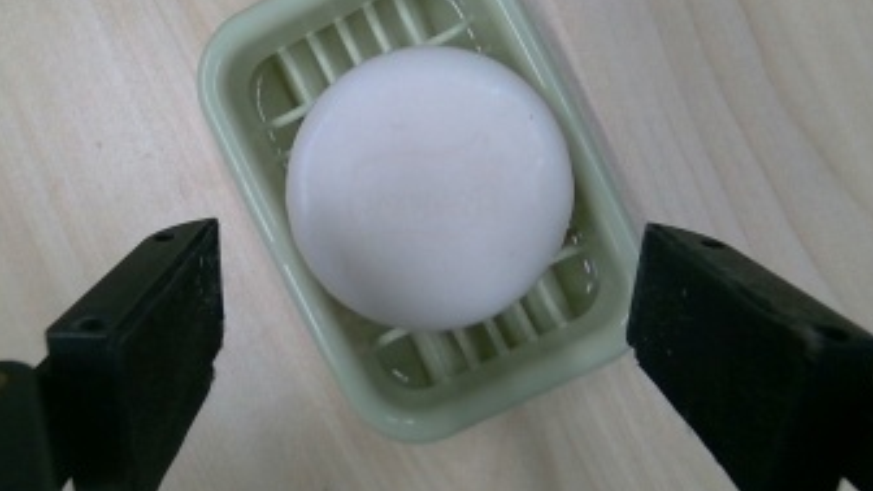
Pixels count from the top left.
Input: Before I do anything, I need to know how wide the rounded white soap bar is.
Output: approximately 62 millimetres
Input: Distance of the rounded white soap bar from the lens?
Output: approximately 121 millimetres
